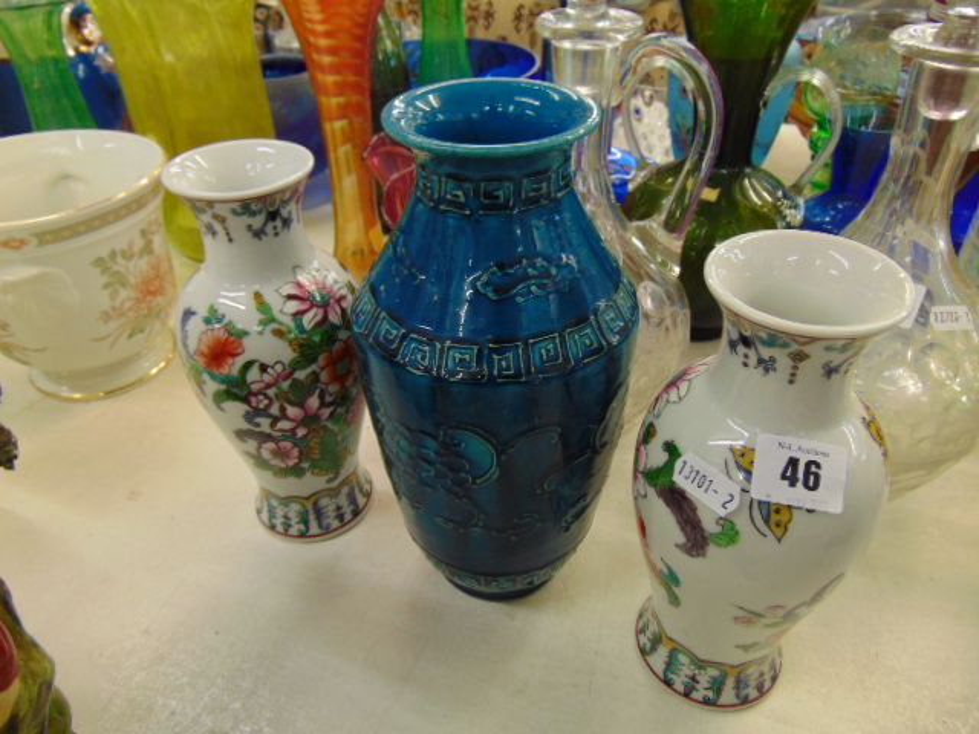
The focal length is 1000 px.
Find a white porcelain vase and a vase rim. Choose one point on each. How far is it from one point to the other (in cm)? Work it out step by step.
White porcelain vase: at (762, 461), depth: about 40.9 cm
Vase rim: at (497, 113), depth: about 45.7 cm
Offset across the image: about 18.8 cm
Depth offset = 45.7 - 40.9 = 4.8 cm
Distance = sqrt(offset across the image^2 + depth offset^2) = sqrt(18.8^2 + 4.8^2) = 19.4 cm
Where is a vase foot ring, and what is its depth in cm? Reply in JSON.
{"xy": [702, 672], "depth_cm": 50.5}
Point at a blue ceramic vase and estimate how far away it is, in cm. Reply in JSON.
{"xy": [496, 332], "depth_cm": 41.8}
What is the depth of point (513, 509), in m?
0.472
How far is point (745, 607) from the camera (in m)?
0.444
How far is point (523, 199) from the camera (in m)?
0.414
